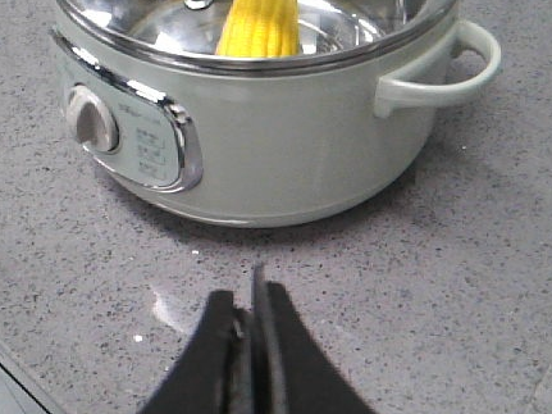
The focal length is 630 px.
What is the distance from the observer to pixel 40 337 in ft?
1.133

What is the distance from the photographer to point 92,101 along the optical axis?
1.046ft

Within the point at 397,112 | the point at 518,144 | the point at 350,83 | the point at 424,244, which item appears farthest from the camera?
the point at 518,144

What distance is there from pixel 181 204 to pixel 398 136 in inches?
5.02

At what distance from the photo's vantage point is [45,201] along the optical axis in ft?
1.331

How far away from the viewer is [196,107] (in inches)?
11.79

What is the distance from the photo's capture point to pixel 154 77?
297 millimetres

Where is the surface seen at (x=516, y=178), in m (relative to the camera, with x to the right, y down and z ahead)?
(0.161, -0.019, 0.435)

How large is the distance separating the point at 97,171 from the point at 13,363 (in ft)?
0.460

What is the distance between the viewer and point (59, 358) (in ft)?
1.111

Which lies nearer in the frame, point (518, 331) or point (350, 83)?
point (350, 83)

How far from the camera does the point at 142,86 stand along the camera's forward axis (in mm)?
303

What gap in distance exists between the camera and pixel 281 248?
0.391 meters

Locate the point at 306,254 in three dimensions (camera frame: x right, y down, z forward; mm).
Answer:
(19, 29, 388)

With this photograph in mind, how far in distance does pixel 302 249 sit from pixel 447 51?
0.466ft

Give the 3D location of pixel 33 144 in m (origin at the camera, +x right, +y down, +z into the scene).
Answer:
(-0.172, -0.044, 0.439)

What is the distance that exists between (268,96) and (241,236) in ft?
0.408

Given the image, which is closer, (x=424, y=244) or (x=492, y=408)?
(x=492, y=408)

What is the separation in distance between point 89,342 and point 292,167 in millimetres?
146

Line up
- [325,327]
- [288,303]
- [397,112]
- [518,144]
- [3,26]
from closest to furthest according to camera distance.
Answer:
1. [288,303]
2. [397,112]
3. [325,327]
4. [518,144]
5. [3,26]

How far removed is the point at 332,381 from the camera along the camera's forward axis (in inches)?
3.29

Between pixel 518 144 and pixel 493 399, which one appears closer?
pixel 493 399
